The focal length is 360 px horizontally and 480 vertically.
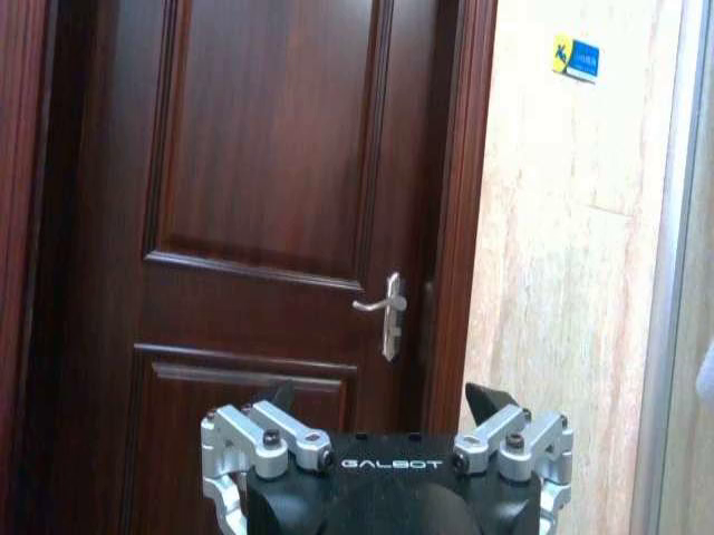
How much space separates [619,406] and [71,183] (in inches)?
48.03

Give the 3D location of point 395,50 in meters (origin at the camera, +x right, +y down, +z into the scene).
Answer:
(0.079, -0.380, 0.829)

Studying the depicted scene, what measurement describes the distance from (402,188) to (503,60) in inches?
11.80

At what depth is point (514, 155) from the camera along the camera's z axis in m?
0.79

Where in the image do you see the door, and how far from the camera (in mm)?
(267, 223), 768 mm

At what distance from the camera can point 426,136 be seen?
0.85 metres

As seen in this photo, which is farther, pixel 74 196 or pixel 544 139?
pixel 544 139

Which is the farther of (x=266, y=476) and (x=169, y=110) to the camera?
(x=169, y=110)

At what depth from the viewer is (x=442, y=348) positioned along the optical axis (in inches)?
28.92

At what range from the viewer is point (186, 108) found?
2.391 feet

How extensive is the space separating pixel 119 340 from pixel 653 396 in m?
1.19

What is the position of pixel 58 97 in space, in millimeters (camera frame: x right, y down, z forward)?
(-516, -222, 614)

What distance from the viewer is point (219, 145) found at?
0.74m

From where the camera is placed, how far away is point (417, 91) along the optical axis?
0.84 meters

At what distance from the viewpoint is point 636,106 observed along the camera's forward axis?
0.86 m

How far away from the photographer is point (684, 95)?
0.87 metres

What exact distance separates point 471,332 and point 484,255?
0.13 m

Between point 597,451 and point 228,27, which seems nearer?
point 228,27
